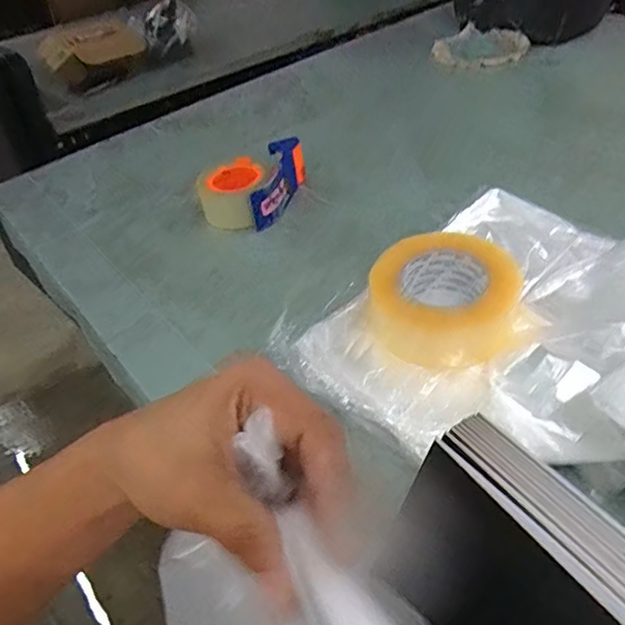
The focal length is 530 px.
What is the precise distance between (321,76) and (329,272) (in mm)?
660

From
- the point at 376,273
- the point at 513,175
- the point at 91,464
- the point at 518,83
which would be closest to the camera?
the point at 91,464

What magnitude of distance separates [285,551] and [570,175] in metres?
0.731

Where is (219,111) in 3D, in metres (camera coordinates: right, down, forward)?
(-0.175, -0.379, 1.005)

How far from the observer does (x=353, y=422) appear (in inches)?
17.61

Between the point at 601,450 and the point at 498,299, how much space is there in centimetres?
14.5

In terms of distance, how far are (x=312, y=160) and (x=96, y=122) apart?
0.897 metres

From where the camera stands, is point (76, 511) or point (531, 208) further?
point (531, 208)

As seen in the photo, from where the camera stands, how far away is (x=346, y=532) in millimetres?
169

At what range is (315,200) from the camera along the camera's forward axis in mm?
746

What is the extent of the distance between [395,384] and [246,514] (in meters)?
0.303

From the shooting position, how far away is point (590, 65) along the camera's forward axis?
101.1cm

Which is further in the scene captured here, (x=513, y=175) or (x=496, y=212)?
(x=513, y=175)

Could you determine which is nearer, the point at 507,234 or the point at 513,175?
the point at 507,234

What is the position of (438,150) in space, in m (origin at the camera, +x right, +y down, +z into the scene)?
(0.197, -0.251, 0.829)

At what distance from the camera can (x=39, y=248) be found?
0.768m

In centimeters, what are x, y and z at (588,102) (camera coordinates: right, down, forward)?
(46.0, -35.1, 88.9)

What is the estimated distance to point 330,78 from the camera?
1.103m

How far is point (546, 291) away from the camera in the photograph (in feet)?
1.681

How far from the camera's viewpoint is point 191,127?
98.3 centimetres

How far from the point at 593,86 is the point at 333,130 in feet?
1.501

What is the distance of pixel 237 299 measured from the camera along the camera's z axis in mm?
616

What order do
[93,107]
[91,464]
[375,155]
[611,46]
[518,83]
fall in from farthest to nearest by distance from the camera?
[93,107], [611,46], [518,83], [375,155], [91,464]
